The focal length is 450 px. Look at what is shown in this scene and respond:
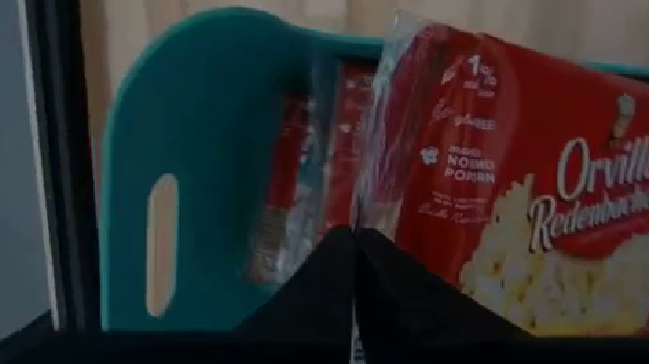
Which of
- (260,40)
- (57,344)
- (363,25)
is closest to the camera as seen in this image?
(57,344)

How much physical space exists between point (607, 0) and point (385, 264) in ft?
0.674

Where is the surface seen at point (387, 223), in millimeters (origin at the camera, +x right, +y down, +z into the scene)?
(19, 12, 136)

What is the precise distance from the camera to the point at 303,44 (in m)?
0.167

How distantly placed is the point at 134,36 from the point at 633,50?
0.258 metres

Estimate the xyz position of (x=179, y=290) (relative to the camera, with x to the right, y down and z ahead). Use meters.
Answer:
(-0.061, 0.045, 0.187)

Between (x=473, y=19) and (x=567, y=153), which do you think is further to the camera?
(x=473, y=19)

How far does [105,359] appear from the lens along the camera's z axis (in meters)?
0.034

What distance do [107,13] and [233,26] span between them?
5.79 inches

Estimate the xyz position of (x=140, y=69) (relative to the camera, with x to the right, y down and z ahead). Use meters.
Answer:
(-0.054, -0.033, 0.128)

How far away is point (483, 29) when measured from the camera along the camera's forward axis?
0.725ft

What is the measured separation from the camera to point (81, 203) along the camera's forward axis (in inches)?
10.39

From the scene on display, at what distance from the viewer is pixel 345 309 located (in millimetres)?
66

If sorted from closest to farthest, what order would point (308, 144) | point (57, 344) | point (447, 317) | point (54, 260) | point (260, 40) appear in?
point (57, 344)
point (447, 317)
point (260, 40)
point (308, 144)
point (54, 260)

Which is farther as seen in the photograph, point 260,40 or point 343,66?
point 343,66

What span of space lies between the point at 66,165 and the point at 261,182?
0.402 feet

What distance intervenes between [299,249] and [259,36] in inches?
3.98

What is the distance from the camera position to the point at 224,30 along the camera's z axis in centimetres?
13.6

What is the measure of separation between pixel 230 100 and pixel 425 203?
9.2 centimetres

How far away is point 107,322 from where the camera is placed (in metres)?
0.148

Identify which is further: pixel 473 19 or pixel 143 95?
pixel 473 19

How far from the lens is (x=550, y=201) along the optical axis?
146mm

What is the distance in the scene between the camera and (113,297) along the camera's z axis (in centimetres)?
14.8
